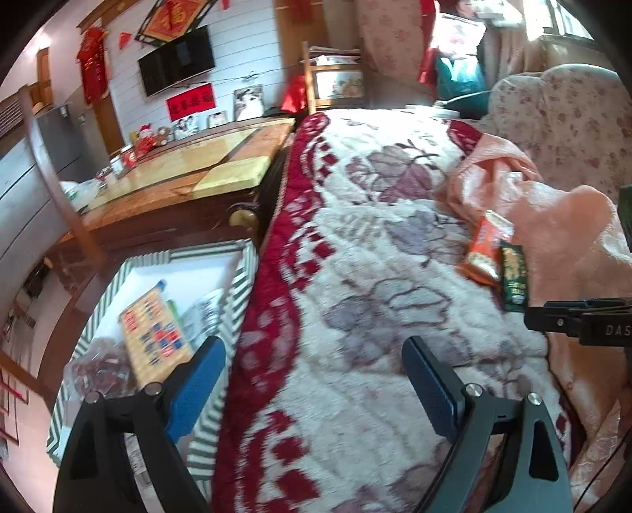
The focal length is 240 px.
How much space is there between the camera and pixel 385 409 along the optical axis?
168 millimetres

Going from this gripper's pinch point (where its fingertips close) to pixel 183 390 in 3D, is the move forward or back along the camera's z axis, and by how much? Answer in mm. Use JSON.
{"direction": "back", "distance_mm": 61}

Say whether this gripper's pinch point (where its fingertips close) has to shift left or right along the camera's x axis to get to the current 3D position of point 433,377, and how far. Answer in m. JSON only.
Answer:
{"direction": "right", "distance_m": 0.046}

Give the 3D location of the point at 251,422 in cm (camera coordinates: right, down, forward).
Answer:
(-5.3, 13.0, 17.7)

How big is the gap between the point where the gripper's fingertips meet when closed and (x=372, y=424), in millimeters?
102

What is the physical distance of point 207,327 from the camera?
199 mm

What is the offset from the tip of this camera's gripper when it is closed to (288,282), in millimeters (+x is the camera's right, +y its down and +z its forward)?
(-29, -22, 158)

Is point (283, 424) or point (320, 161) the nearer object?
point (283, 424)

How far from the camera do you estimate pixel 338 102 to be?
1159 mm

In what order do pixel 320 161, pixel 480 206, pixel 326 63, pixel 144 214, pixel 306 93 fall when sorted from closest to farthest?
pixel 480 206 → pixel 320 161 → pixel 144 214 → pixel 326 63 → pixel 306 93

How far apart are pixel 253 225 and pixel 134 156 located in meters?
1.289

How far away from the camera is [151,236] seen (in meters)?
0.636

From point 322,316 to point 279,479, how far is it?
163mm

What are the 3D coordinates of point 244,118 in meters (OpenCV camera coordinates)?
(-0.543, -1.215, 1.593)

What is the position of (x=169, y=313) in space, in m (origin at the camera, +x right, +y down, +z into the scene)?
(-0.126, 0.036, 0.184)

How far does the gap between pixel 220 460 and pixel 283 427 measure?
6.9cm

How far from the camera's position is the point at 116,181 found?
921 mm

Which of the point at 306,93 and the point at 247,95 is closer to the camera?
the point at 306,93

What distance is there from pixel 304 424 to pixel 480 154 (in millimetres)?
505

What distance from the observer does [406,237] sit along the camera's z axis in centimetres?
32.0

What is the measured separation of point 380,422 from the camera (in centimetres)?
16.0

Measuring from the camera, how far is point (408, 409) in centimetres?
16.4

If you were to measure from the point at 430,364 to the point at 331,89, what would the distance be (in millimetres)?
1502

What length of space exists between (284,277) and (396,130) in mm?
423

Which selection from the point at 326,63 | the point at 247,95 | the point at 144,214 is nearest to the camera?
the point at 144,214

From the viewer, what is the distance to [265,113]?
60.93 inches

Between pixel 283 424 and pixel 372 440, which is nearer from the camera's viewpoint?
pixel 372 440
